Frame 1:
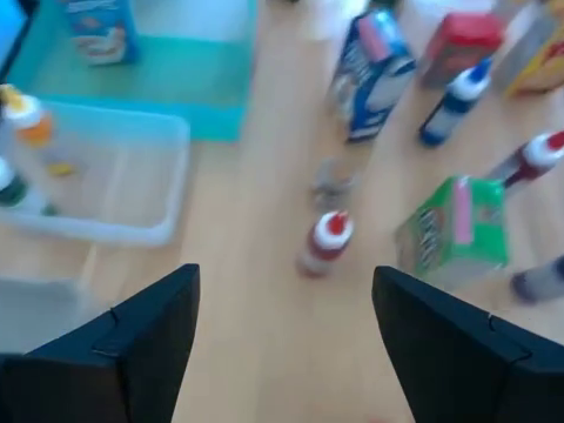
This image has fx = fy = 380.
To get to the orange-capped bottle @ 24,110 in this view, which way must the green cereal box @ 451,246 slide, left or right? Left
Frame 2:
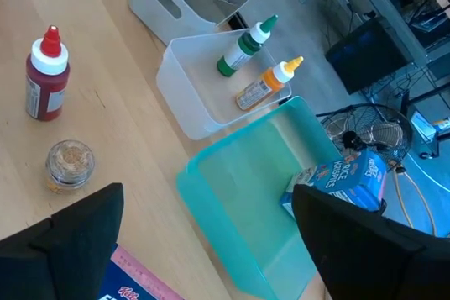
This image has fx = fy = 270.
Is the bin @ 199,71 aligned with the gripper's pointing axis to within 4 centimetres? Yep
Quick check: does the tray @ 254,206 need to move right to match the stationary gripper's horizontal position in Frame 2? Nope
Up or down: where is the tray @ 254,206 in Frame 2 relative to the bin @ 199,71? Down
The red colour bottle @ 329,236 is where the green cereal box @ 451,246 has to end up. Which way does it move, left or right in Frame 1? Left
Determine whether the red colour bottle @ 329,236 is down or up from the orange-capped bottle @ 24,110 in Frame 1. Down
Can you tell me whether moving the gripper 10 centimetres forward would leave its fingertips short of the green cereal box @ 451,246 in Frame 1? Yep
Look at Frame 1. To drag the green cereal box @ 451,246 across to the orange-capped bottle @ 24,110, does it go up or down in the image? Up
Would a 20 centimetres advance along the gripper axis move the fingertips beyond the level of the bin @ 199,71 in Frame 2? Nope
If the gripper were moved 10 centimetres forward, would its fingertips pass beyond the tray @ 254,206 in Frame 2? Nope
